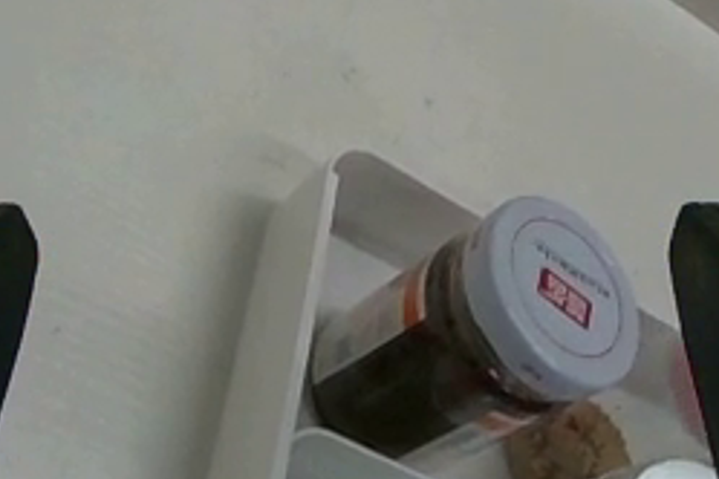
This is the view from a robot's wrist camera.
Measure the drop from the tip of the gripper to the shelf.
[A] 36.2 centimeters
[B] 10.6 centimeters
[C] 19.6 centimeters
C
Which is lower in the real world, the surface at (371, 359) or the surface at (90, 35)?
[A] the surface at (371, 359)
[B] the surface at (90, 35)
B
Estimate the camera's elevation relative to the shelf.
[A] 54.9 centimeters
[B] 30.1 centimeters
B
